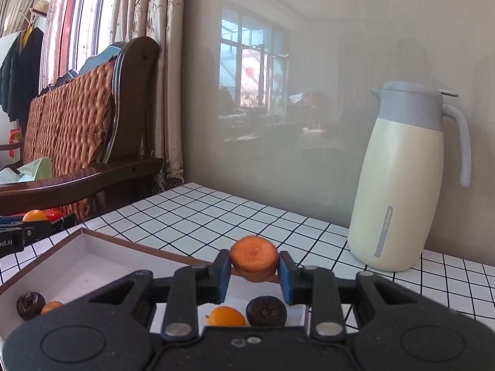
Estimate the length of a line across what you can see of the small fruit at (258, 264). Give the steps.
True size ~ 2.6 cm
Edge pixels: (243, 238), (268, 279)
Size in pixels = sqrt((268 - 243)**2 + (279 - 238)**2) = 48 px
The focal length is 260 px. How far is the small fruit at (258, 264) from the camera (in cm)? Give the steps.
Depth = focal length * true size / size in pixels = 260 * 2.6 / 48 = 14.1 cm
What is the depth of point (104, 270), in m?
0.308
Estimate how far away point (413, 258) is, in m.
0.333
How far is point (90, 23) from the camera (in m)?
1.339
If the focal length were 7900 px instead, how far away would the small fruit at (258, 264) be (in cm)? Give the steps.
Depth = focal length * true size / size in pixels = 7900 * 2.6 / 48 = 427.9 cm
